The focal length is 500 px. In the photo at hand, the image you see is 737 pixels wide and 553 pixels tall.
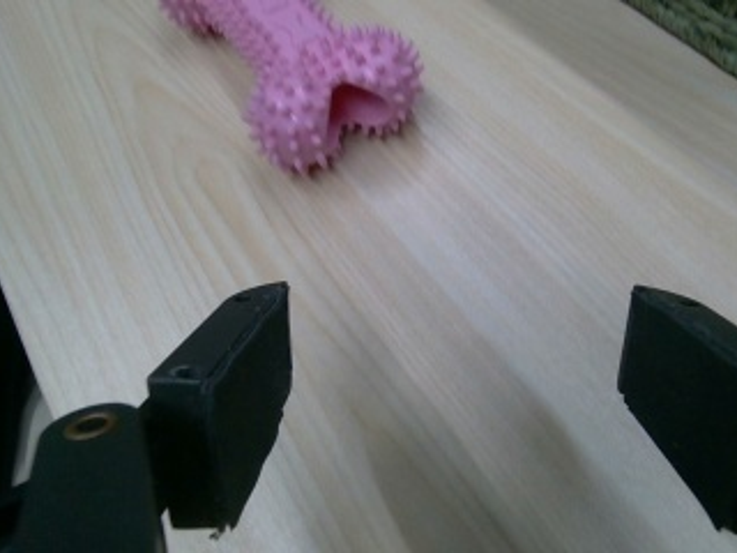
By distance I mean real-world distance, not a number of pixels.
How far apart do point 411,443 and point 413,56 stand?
0.377 ft

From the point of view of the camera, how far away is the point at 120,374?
14.5 cm

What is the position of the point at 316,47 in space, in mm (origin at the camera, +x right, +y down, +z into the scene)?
(-16, -70, 155)

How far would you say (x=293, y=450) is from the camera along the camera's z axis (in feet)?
0.426

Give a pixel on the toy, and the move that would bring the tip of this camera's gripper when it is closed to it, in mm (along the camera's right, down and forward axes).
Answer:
(305,70), offset (-36, -68, 40)

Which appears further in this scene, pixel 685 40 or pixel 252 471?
pixel 685 40

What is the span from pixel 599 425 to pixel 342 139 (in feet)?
0.394

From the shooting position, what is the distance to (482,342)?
136 millimetres

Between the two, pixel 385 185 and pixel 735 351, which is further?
pixel 385 185

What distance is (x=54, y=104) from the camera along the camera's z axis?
200mm

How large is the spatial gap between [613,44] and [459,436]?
0.505 ft

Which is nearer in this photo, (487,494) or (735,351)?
(735,351)

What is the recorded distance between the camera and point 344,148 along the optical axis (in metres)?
0.172

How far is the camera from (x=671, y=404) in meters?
0.077

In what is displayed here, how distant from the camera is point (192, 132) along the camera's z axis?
0.185 metres

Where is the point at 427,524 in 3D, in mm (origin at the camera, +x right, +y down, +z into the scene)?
(14, 59, 118)

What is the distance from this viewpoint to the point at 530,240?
148 millimetres

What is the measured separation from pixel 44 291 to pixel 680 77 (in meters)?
0.224
